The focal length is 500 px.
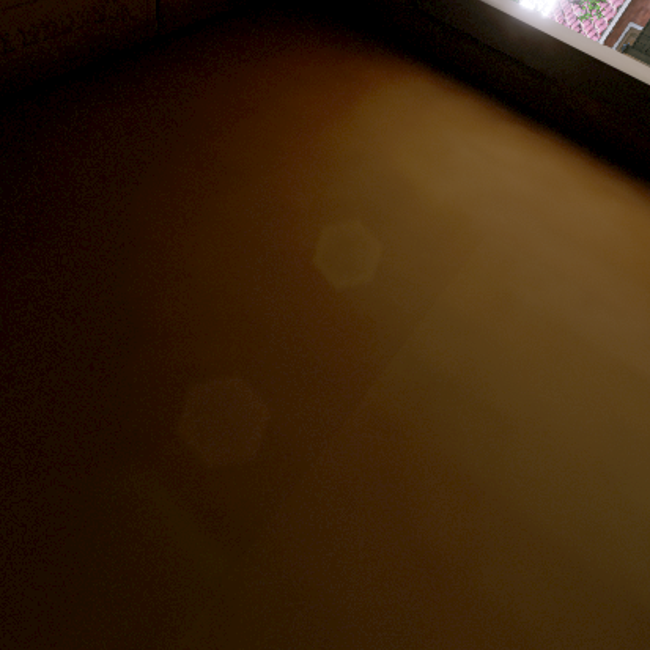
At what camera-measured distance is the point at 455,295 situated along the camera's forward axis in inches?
55.1

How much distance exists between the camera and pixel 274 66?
186 cm

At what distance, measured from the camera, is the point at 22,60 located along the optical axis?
1411mm

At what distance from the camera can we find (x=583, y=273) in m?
1.58

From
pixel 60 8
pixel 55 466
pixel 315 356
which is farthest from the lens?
pixel 60 8

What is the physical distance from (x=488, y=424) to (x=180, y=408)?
0.70 meters

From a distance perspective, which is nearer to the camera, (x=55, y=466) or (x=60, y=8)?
(x=55, y=466)

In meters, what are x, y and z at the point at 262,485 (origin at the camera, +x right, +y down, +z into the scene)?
(-0.13, 0.31, 0.97)

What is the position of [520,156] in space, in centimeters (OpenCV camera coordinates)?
(70, -61, 189)

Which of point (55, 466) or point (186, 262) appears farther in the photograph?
point (186, 262)

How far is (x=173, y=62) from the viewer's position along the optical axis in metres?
1.73

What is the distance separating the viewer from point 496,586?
0.98 m

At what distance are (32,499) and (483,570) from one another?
85 cm

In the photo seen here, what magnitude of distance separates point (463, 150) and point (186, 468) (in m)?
1.46

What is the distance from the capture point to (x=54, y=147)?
1.36m

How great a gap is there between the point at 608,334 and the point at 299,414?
0.93 metres

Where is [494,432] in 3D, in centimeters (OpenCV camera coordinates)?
(38, 25, 118)

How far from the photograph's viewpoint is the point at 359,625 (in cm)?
88

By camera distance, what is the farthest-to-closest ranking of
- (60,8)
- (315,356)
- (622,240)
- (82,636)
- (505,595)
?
(622,240), (60,8), (315,356), (505,595), (82,636)

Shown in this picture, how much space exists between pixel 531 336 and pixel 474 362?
212 millimetres

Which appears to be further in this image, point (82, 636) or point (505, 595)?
point (505, 595)

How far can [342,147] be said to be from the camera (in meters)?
1.67

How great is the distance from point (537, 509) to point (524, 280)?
67 centimetres
